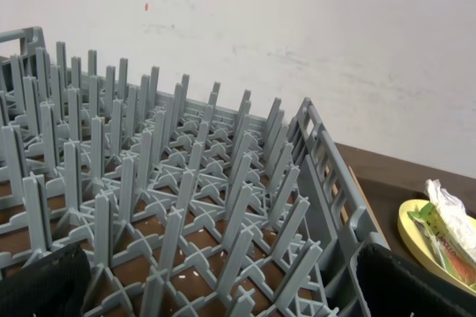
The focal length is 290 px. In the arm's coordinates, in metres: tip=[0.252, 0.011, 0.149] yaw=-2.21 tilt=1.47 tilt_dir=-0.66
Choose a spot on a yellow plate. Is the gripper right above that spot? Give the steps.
Yellow plate: at (412, 237)
Going straight down, the gripper lands: below the picture
Gap right in the picture: about 0.303 m
Gap up in the picture: about 0.209 m
Picture right, in the arm's axes = (cos(yaw), sin(yaw)) = (cos(-2.21), sin(-2.21)) = (-0.597, -0.803)
Picture up, in the arm's axes = (-sin(yaw), cos(yaw)) = (0.803, -0.597)
Move = gap right * picture right + gap up * picture up = 0.303 * (-0.597, -0.803) + 0.209 * (0.803, -0.597) = (-0.013, -0.368) m
New position = tip + move = (0.252, 0.011) + (-0.013, -0.368) = (0.239, -0.357) m
Distance to move = sqrt((-0.013)^2 + (-0.368)^2) = 0.368 m
Lined up (within 0.02 m)? 0.368 >= 0.02, so no
